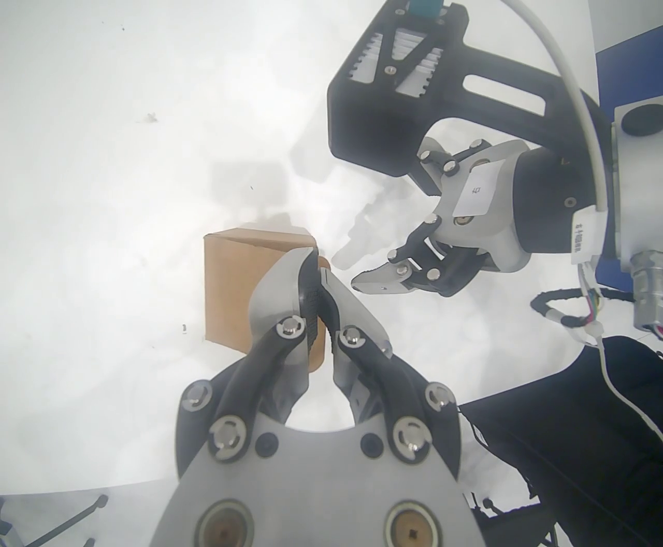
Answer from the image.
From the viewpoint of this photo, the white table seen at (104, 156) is 22.0 cm away.
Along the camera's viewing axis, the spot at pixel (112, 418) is 28.9 cm out.
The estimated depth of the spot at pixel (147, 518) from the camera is 127.6 cm.
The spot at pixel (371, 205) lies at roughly 25.6 cm from the camera.
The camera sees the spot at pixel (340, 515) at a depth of 4.8 cm.
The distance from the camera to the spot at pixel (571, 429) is 42.3 cm.
